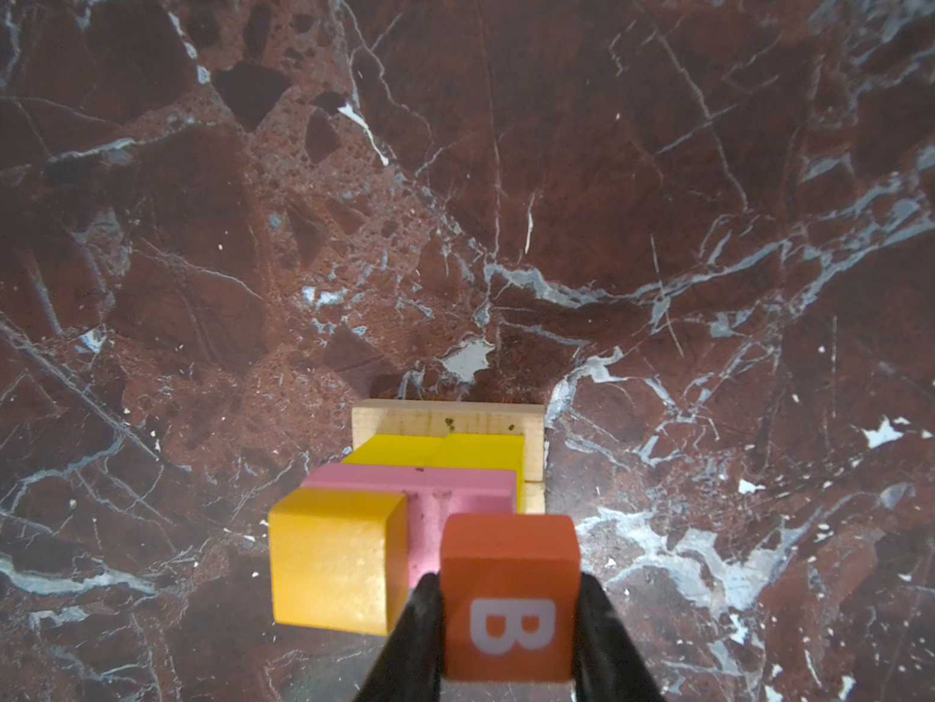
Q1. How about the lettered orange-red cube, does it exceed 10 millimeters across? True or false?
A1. True

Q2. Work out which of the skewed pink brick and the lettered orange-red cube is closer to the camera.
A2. The lettered orange-red cube

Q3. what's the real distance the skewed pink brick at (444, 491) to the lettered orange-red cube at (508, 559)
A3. Around 31 millimeters

